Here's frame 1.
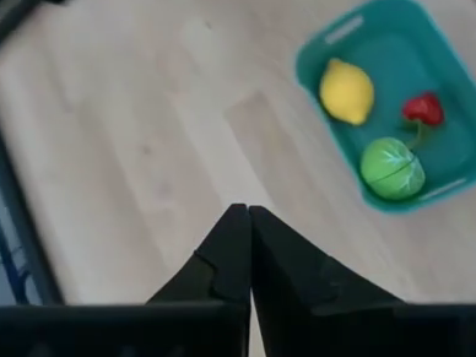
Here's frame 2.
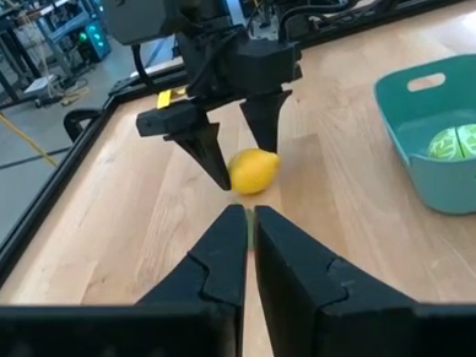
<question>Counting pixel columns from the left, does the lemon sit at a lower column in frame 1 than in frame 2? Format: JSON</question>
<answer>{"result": "no"}</answer>
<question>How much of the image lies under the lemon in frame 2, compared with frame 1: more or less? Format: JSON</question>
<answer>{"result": "less"}</answer>
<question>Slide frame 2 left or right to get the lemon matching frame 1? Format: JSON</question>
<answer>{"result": "right"}</answer>
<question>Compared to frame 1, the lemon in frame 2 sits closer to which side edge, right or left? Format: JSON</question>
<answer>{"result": "left"}</answer>
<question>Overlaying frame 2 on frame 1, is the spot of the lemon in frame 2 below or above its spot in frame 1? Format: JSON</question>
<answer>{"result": "below"}</answer>
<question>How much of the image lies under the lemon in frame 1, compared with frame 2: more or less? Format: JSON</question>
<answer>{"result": "more"}</answer>
